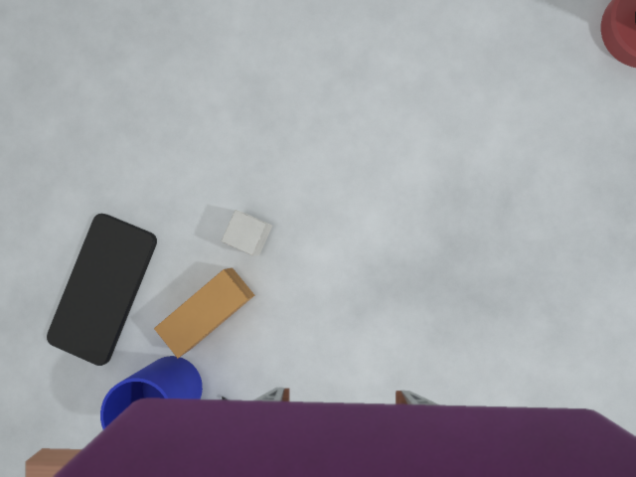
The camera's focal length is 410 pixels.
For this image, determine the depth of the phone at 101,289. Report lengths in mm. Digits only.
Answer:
466
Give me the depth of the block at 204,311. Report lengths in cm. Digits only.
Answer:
43
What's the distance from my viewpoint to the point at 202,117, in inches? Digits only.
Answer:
19
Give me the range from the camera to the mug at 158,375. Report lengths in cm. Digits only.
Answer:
40
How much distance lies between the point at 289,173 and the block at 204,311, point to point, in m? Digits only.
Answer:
0.18
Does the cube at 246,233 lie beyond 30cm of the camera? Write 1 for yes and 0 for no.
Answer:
1
